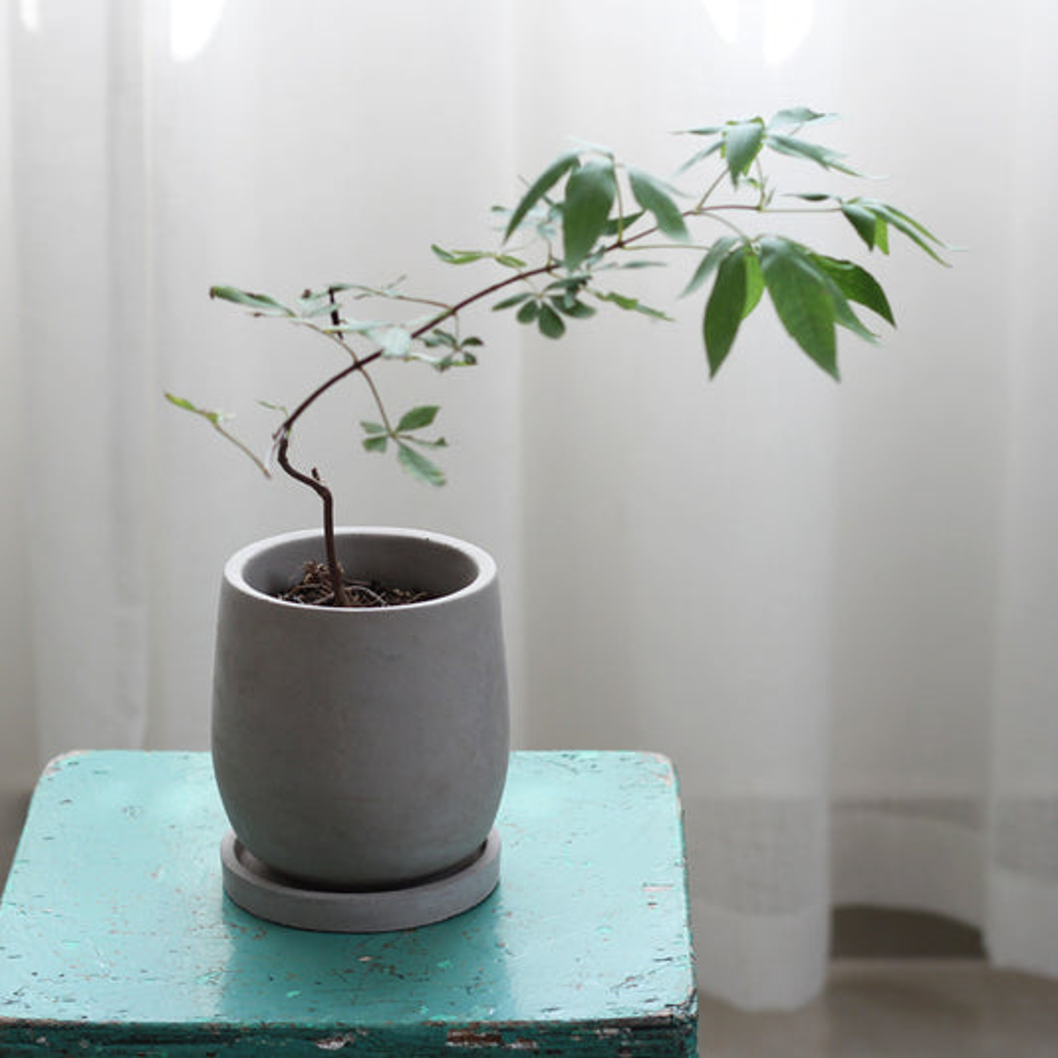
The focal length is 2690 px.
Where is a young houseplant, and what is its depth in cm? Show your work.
Pixel: (429, 667)
Edges: (233, 894), (798, 108)
Size in pixels = √((798 − 233)² + (894 − 108)²) = 968 px
Actual size ≈ 43.9 cm
Depth = focal length × actual size ÷ size in pixels = 2690 × 43.9 ÷ 968 = 122.0 cm
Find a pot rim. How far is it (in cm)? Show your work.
Pixel: (362, 530)
Edges: (225, 568), (495, 566)
Size in pixels = √((495 − 225)² + (568 − 566)²) = 270 px
Actual size ≈ 12.7 cm
Depth = focal length × actual size ÷ size in pixels = 2690 × 12.7 ÷ 270 = 126.5 cm
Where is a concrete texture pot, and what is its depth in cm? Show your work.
Pixel: (360, 715)
Edges: (340, 925), (372, 529)
Size in pixels = √((372 − 340)² + (925 − 529)²) = 397 px
Actual size ≈ 18.1 cm
Depth = focal length × actual size ÷ size in pixels = 2690 × 18.1 ÷ 397 = 122.6 cm
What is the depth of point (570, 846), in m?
1.34
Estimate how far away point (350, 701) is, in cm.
120.5
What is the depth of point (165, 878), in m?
1.30
